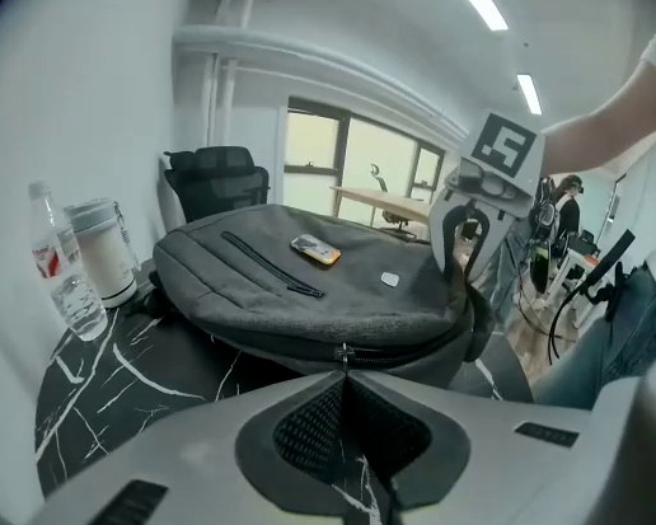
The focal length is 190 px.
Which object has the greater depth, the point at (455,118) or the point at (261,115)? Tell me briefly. The point at (455,118), I'd say.
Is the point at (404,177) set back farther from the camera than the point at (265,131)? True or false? true
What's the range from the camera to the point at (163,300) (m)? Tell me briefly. Estimated at 0.24 metres.
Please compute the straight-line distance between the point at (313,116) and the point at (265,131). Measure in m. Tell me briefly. I get 0.78 metres.
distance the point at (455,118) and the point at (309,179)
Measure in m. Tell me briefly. Estimated: 2.45 metres.
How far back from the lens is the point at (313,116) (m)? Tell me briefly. The point at (313,116) sits about 2.21 metres away.
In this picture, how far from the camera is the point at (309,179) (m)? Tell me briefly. Estimated at 2.59 metres.
